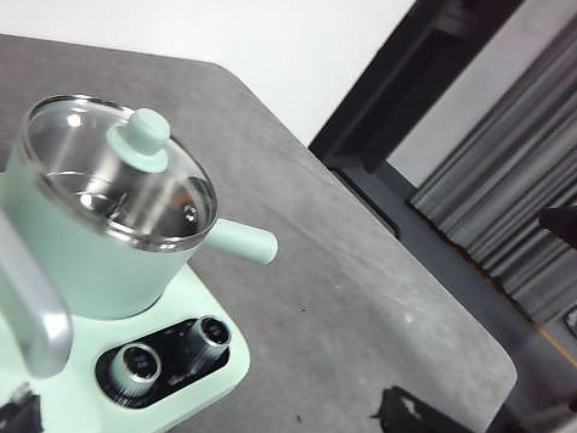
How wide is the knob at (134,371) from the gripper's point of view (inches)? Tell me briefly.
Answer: Probably around 1.3 in.
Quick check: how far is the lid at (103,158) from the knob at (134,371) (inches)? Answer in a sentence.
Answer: It comes to 6.1 in.
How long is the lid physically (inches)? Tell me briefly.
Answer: close to 6.0 in
